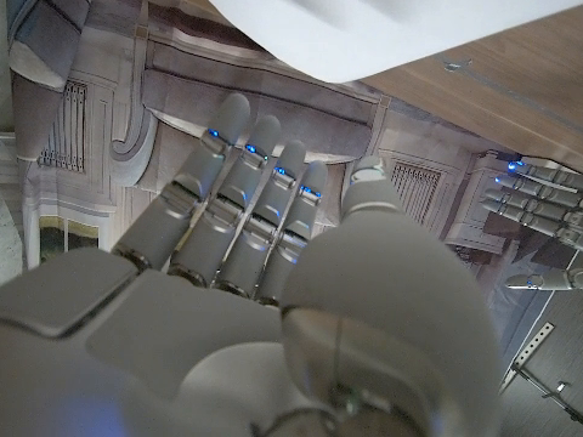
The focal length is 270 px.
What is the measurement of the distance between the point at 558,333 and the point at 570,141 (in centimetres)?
134.4

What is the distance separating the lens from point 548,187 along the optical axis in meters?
0.44

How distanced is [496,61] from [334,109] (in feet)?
1.17

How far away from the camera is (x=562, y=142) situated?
1.974 ft

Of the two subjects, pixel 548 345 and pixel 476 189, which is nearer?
pixel 476 189

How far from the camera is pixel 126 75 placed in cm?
57.5

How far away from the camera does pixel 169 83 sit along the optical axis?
607mm

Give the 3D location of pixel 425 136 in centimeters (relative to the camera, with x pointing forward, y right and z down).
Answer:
(76.6, 35.8, -20.3)

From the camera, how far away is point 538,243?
882 mm

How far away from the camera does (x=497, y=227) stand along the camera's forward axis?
85.4 centimetres

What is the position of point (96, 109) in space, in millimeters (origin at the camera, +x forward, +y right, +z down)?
(577, -435, -223)

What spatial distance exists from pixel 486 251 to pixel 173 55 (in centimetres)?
99.6

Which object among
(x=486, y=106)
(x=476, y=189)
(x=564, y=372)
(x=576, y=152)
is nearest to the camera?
(x=486, y=106)

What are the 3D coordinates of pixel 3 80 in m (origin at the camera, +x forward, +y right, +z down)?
(0.583, -0.666, -0.294)

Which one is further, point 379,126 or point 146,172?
point 379,126

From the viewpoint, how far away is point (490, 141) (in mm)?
797

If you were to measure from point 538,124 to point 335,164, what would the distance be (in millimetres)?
396

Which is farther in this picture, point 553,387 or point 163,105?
point 553,387

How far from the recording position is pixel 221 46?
61.1cm

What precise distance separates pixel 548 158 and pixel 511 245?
251 mm

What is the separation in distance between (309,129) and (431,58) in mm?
298

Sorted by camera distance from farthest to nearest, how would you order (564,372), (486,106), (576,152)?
(564,372) > (576,152) > (486,106)

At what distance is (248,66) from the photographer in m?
0.63
